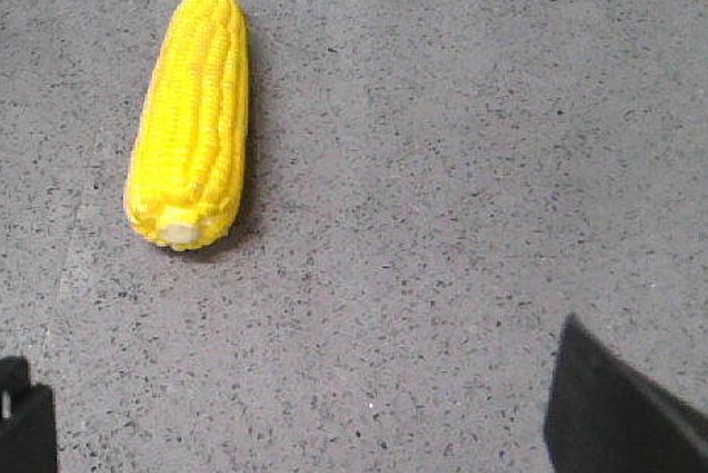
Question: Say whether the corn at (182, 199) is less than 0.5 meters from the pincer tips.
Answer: Yep.

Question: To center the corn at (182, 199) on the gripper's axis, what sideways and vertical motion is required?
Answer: Left 0.045 meters, then down 0.039 meters.

